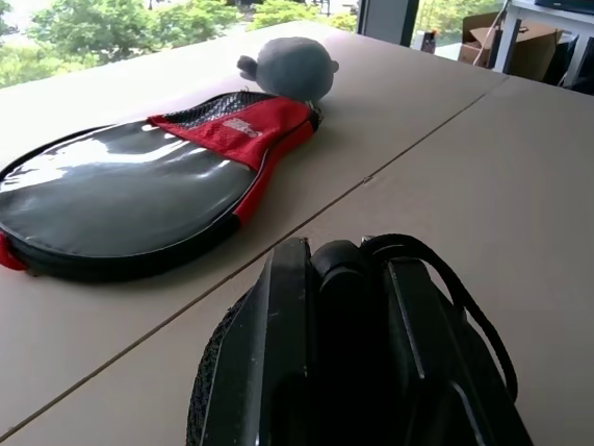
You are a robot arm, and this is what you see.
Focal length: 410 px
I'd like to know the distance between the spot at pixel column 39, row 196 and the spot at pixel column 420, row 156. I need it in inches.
Roughly 12.9 inches.
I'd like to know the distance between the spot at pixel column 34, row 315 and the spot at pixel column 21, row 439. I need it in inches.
Roughly 3.0 inches.
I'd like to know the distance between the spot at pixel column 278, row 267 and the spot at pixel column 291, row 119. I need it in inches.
Roughly 13.1 inches.
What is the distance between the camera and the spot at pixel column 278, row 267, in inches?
Looks like 3.1 inches.
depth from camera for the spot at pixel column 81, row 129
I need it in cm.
Maybe 41.7 centimetres.
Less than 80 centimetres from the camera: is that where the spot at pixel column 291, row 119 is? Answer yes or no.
yes
